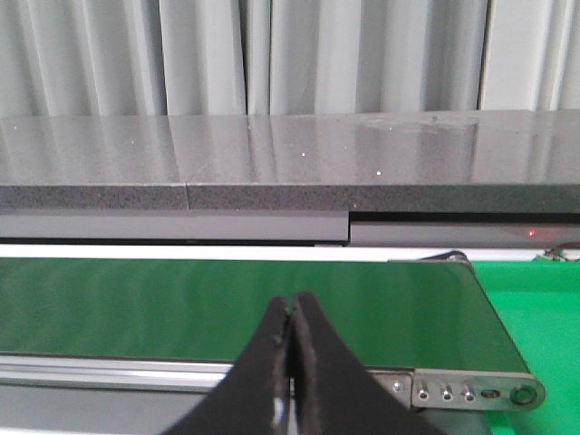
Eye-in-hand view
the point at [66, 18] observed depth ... 115.5cm
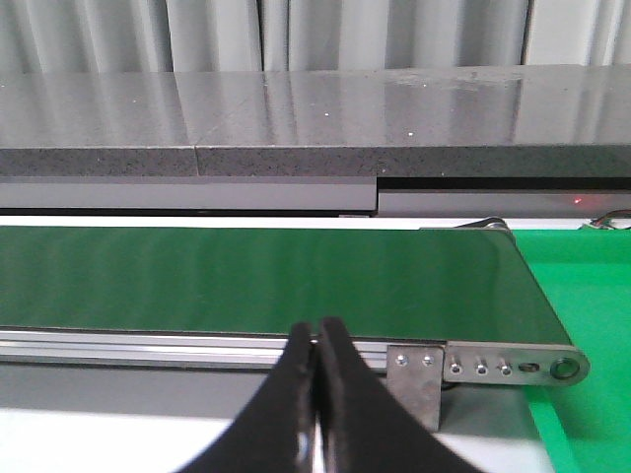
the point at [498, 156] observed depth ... 55.1cm
